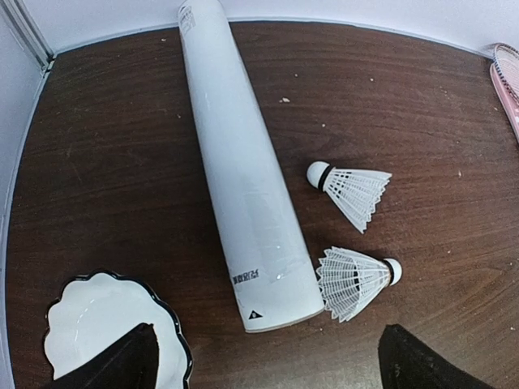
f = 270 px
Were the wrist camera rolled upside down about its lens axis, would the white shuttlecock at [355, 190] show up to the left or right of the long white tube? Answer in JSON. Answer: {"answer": "left"}
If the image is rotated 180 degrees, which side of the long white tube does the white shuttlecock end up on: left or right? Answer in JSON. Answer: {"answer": "left"}
